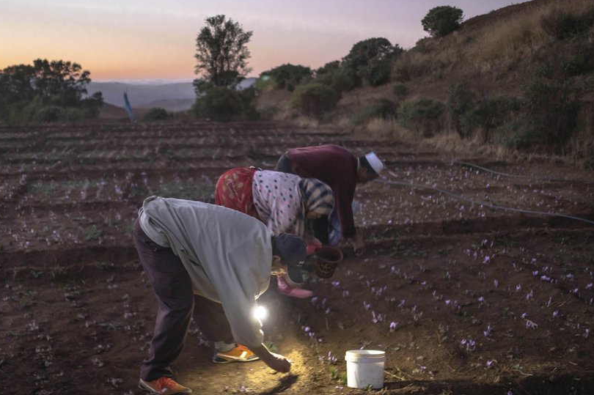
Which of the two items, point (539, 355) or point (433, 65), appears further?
point (433, 65)

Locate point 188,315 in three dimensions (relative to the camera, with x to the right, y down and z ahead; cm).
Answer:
(-72, 78, 319)

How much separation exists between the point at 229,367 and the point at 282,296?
135 cm

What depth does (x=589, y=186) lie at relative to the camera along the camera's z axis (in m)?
9.41

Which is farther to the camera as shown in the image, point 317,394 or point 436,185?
point 436,185

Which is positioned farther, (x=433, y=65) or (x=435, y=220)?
(x=433, y=65)

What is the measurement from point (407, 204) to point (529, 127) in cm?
583

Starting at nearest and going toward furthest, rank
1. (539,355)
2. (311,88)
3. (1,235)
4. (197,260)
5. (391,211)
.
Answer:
(197,260), (539,355), (1,235), (391,211), (311,88)

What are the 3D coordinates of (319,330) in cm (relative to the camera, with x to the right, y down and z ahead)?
(21, 127, 461)

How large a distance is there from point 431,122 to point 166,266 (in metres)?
15.1

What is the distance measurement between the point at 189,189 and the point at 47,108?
76.4 feet

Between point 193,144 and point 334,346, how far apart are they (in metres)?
12.6

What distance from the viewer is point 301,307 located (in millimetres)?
4989

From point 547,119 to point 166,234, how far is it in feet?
38.5

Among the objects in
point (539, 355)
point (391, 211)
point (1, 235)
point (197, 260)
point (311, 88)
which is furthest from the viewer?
point (311, 88)

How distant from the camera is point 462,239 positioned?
6777 mm

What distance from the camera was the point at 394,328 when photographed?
14.8 ft

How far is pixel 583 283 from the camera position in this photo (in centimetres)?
539

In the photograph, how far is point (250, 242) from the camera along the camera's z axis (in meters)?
2.91

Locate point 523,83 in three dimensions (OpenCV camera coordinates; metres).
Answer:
(7.44, -3.75, 16.01)

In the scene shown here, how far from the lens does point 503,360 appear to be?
397 cm

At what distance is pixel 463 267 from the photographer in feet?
19.3

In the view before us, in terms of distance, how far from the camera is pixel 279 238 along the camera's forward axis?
9.62 ft
